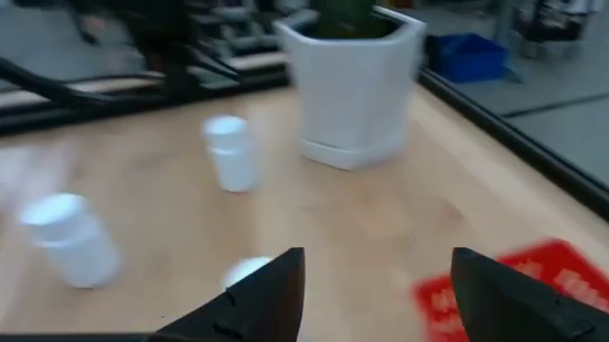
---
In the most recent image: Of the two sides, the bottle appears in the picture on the left.
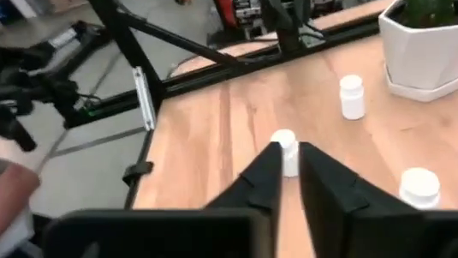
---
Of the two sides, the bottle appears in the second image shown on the right.
